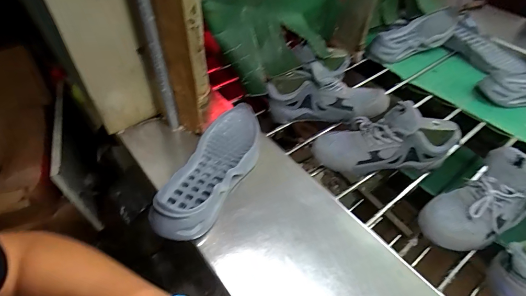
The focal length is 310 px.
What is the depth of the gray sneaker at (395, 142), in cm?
59.5
